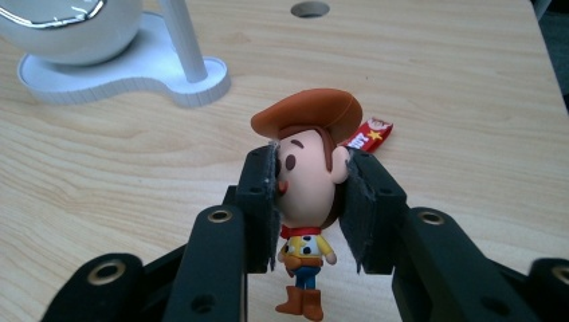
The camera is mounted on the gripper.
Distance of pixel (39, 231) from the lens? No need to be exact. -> 20 cm
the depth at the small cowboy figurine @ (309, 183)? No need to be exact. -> 9 cm
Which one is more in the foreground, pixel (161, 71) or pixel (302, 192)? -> Pixel (302, 192)
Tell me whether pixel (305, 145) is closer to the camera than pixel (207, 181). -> Yep
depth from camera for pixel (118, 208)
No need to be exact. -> 20 cm
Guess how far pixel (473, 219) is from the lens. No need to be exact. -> 18 cm
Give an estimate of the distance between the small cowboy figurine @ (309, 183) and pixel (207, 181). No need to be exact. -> 14 cm
